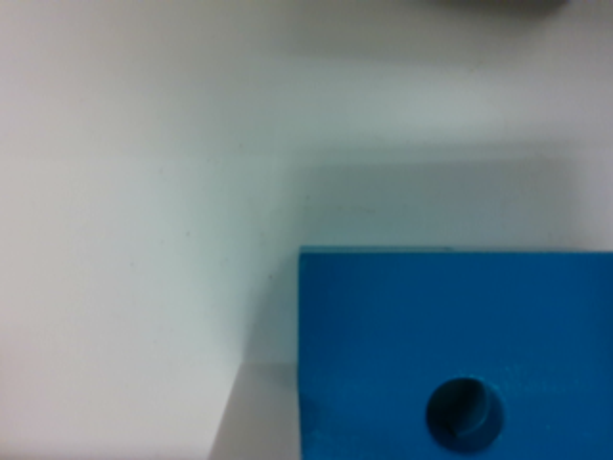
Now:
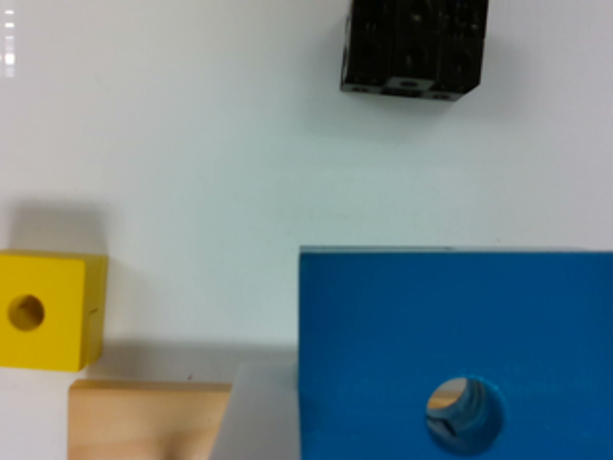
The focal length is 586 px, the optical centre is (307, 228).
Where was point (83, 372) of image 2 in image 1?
out of view
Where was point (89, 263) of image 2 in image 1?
out of view
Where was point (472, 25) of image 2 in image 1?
out of view
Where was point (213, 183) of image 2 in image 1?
[116, 142]
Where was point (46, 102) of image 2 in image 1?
out of view
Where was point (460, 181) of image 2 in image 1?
[596, 134]
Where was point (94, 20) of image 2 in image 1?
out of view
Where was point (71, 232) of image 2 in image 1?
out of view
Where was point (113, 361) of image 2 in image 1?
out of view
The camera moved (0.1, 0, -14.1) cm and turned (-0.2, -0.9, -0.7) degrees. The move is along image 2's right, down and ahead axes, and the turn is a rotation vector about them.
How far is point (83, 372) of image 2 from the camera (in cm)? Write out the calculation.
Match in image 1: out of view, so can't triangulate
Depth by eye ≈ 29.1 cm
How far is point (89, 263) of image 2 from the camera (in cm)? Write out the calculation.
Match in image 1: out of view, so can't triangulate
Depth by eye ≈ 26.6 cm
